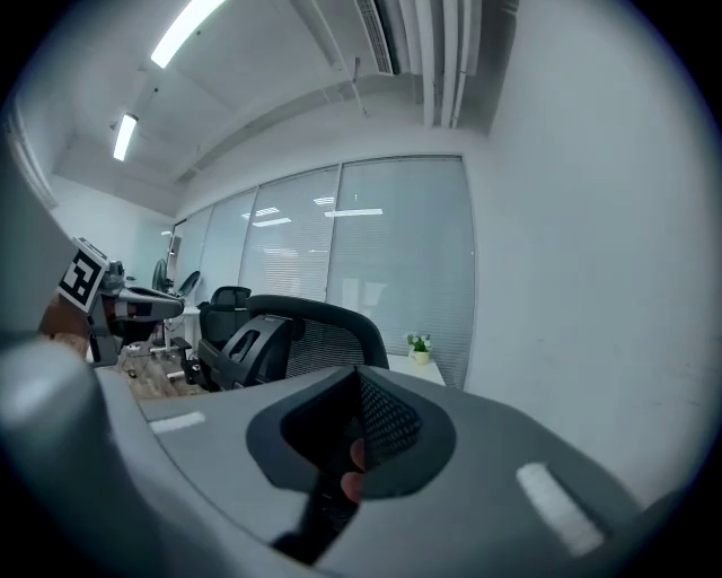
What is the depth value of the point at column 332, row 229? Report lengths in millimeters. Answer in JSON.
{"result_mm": 1354}

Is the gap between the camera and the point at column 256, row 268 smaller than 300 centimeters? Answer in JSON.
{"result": true}

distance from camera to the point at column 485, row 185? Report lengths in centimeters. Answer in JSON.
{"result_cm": 101.3}

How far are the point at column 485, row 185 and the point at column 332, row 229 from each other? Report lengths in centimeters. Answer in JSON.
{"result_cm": 126.4}

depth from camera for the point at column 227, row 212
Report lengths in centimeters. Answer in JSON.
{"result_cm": 185.3}

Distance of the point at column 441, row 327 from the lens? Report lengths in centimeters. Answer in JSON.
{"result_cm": 105.6}

